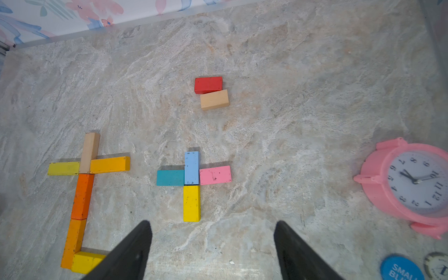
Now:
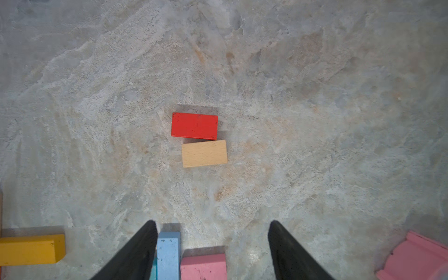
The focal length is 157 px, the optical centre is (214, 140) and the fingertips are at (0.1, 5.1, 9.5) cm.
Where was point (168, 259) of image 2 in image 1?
[191, 165]
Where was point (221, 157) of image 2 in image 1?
[225, 99]
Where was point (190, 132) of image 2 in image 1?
[205, 87]
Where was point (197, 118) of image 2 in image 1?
[209, 79]
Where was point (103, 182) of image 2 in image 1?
[154, 124]
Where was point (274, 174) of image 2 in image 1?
[262, 110]
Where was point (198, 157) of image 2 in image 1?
[210, 101]
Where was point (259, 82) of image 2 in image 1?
[247, 57]
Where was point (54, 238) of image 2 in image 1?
[125, 156]
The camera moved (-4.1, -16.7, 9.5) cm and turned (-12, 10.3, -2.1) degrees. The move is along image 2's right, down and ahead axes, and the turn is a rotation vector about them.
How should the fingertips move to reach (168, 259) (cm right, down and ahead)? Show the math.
Match in image 1: (191, 165)
Lens distortion: small
Without the rotation = (191, 165) rotated by (12, -10.3, 2.1) degrees = (161, 131)
Shift in y = 131 - 259 = -128 px
Pixels from centre = 131 - 140 = -9 px
Depth = (focal length * move down - pixels from centre * move ahead) / shift = (157 * (-16.7) - (-9) * 9.5) / (-128) = (-2621.9 - (-85.5)) / (-128) = -2536.4 / (-128) = 19.8 cm
Right of the camera: about -5.8 cm
Down from the camera: about 14.0 cm
Offset = (right, down, depth) - fingertips = (-5.8, 14.0, 19.8) - (0.1, 5.1, 9.5) = (-5.9, 8.9, 10.3) cm
If I closed now, would that point be between the fingertips? no
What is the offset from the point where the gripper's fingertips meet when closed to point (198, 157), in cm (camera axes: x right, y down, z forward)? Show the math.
Match in image 1: (210, 101)
Lens distortion: small
Without the rotation = (210, 101) rotated by (12, -10.3, 2.1) degrees = (182, 62)
Shift in y = 62 - 157 = -95 px
Pixels from centre = 62 - 140 = -78 px
Depth = (focal length * move down - pixels from centre * move ahead) / shift = (157 * (-16.7) - (-78) * 9.5) / (-95) = (-2621.9 - (-741)) / (-95) = -1880.9 / (-95) = 19.8 cm
Right of the camera = (x - centre x) * depth / focal length = (198 - 214) * 19.8 / 157 = -2.0 cm
Down from the camera = (y - centre y) * depth / focal length = (157 - 140) * 19.8 / 157 = 2.1 cm
Offset = (right, down, depth) - fingertips = (-2.0, 2.1, 19.8) - (0.1, 5.1, 9.5) = (-2.1, -3.0, 10.3) cm
If I closed now, would that point be between the fingertips? no
